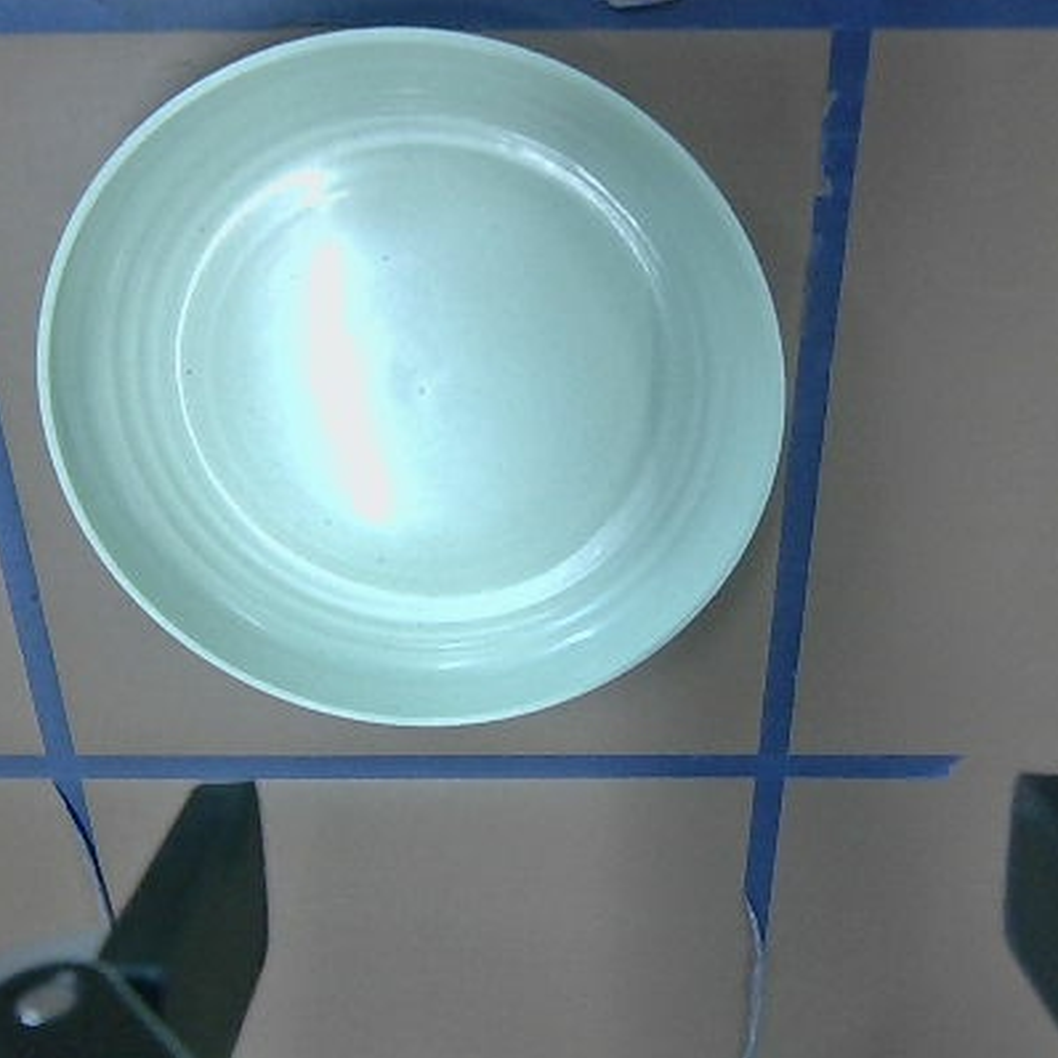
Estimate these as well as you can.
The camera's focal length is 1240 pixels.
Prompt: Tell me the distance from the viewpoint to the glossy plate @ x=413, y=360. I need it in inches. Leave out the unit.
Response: 13.4

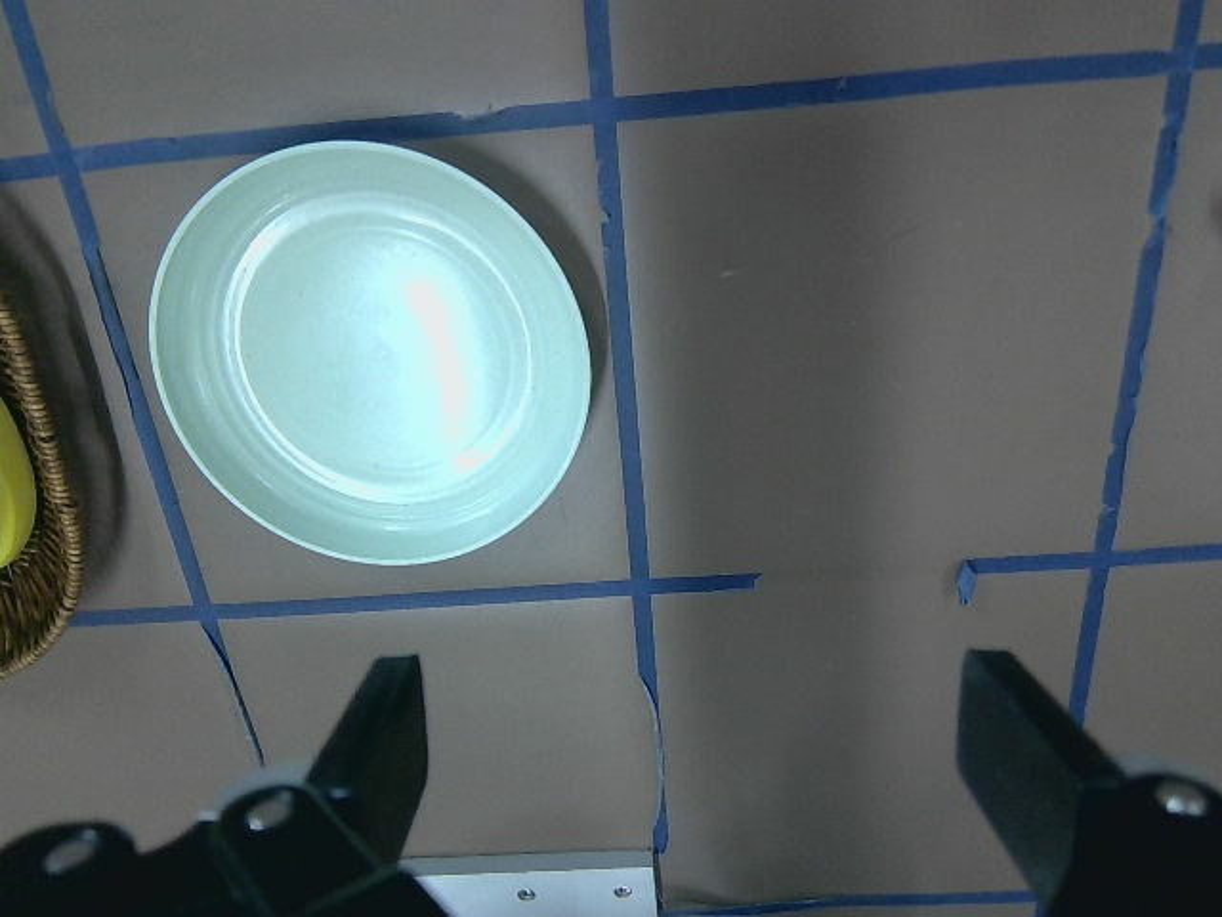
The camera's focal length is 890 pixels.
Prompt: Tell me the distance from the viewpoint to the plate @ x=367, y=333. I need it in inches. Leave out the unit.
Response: 16.1

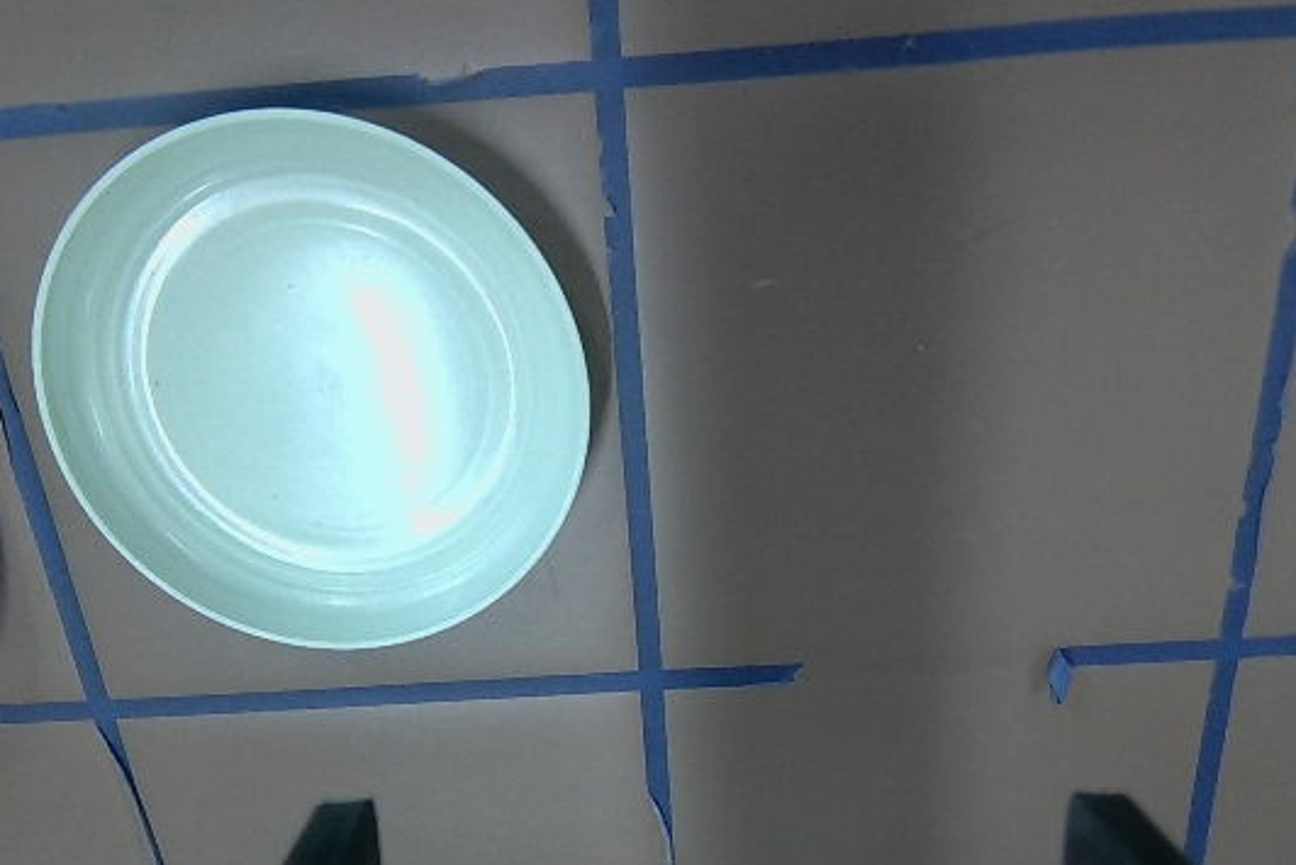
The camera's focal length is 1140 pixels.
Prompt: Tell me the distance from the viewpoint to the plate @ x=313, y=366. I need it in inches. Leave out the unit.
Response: 16.3

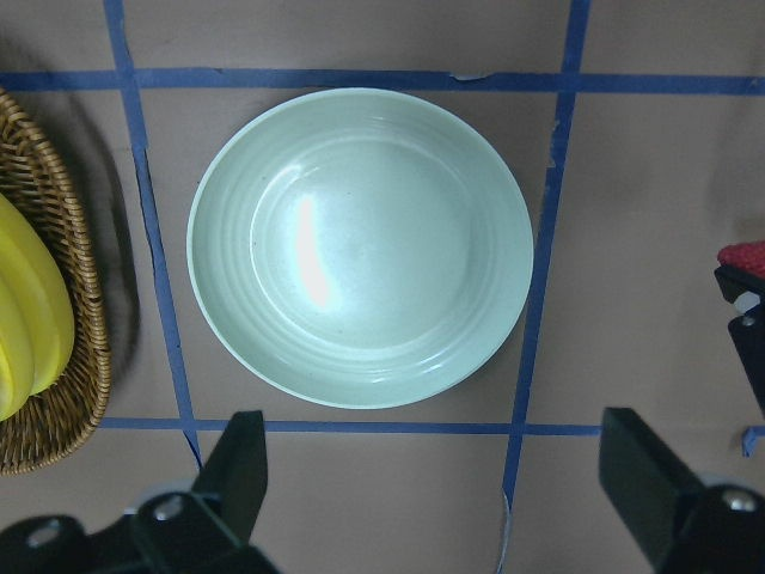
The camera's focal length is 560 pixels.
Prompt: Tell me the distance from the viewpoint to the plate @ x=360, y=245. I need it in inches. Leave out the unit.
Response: 13.1

